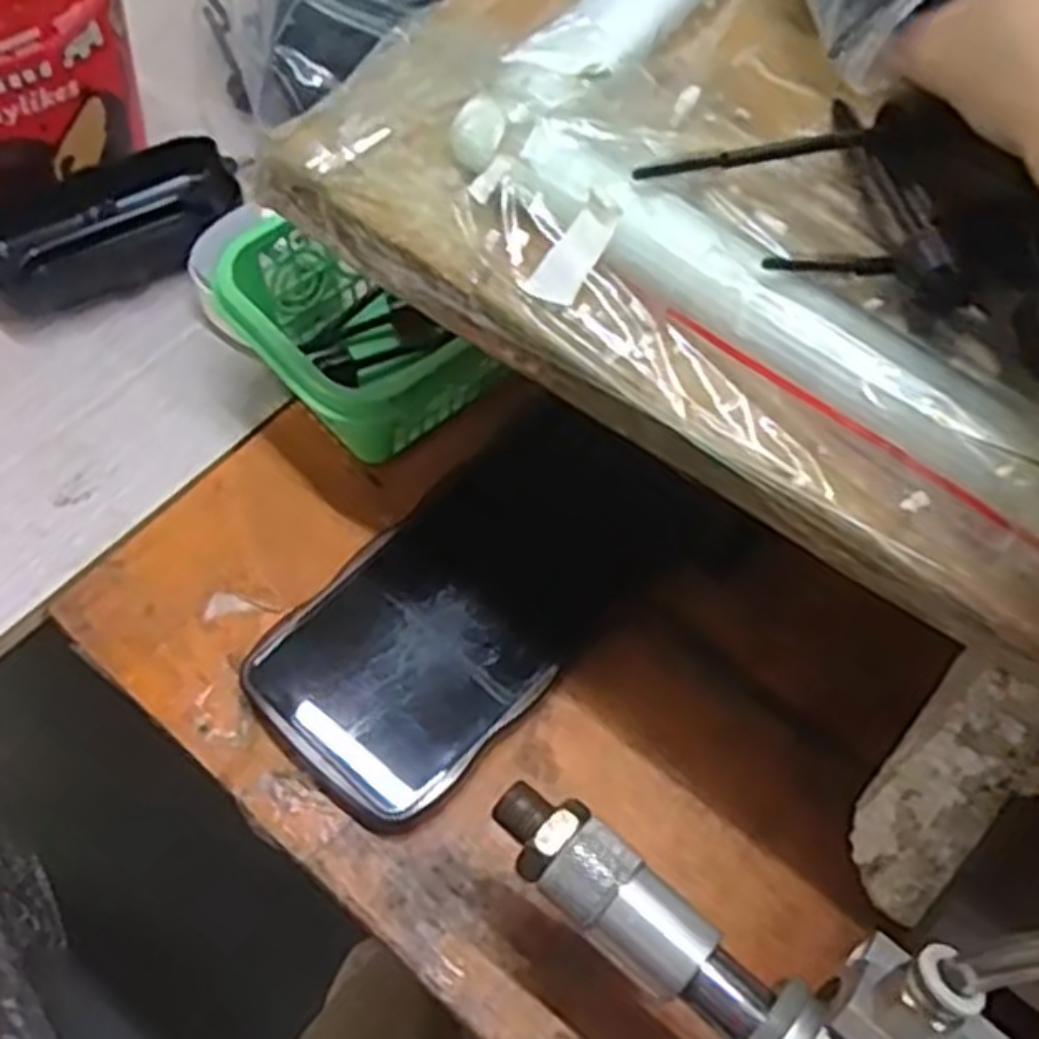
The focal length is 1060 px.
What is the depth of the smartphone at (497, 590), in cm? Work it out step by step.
Opposite edges: (634, 447), (309, 772)
Actual span across the view: about 15.8 cm
Apparent span = sqrt((634 - 309)^2 + (772 - 447)^2) = 460 px
Distance from the camera = focal length * actual span / apparent span = 1060 * 15.8 / 460 = 36.4 cm
